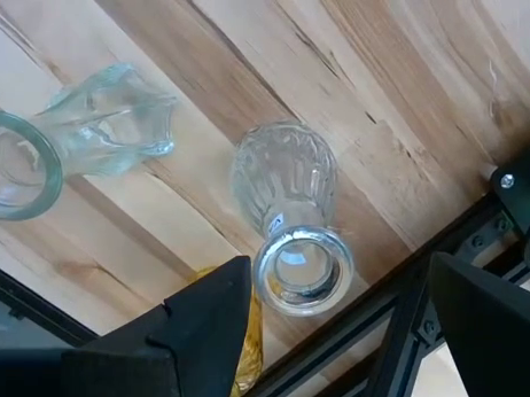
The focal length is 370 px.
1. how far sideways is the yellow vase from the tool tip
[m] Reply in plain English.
The side offset from the fingertips to the yellow vase works out to 0.044 m left.
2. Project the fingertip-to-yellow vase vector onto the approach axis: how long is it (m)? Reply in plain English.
The axial distance from the jaws to the yellow vase is 0.075 m.
